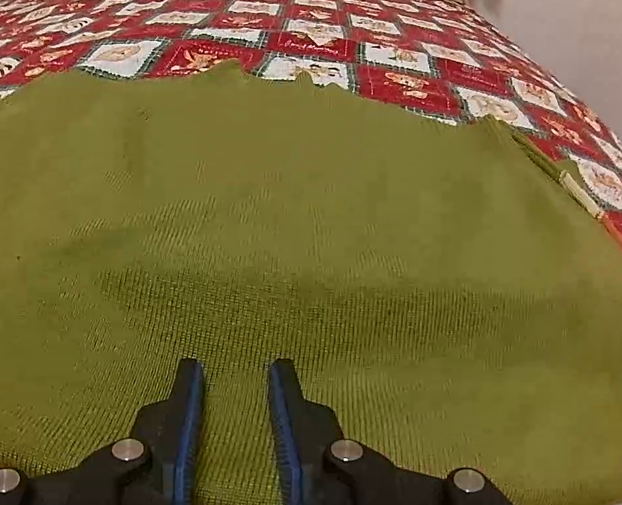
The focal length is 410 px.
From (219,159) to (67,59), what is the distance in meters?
0.29

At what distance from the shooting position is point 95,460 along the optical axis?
6.3 centimetres

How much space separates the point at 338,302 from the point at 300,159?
92 mm

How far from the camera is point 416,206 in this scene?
0.19 metres

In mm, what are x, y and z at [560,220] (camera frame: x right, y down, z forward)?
(138, -19, 195)

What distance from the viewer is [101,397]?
0.10m

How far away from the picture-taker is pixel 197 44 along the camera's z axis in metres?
0.36

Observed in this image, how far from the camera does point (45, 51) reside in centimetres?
36.2

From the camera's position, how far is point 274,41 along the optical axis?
391 mm

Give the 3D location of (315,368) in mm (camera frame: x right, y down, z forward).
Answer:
(2, 36, 123)

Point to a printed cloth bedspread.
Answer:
(526,77)

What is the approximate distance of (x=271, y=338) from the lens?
12.8 cm

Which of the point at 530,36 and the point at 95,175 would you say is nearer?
the point at 95,175

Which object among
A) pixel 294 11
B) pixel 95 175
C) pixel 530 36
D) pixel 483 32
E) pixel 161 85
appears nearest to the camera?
pixel 95 175

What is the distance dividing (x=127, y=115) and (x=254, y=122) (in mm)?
80

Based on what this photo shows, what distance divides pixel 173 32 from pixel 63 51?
0.415 ft

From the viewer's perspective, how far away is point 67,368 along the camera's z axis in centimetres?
10.8

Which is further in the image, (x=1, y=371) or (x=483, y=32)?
(x=483, y=32)
